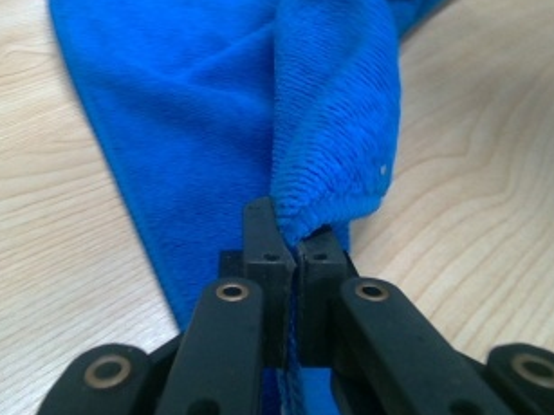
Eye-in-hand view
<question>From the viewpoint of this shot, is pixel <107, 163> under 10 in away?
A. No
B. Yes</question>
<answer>B.</answer>
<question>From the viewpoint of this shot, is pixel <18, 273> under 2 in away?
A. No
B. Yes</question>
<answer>A.</answer>
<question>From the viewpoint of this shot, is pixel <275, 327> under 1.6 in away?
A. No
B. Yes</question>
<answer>A.</answer>
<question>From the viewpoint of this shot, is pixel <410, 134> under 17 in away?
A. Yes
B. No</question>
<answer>A.</answer>
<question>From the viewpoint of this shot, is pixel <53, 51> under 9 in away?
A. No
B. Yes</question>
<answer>B.</answer>
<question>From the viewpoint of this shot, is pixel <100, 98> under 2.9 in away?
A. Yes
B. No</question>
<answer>B.</answer>
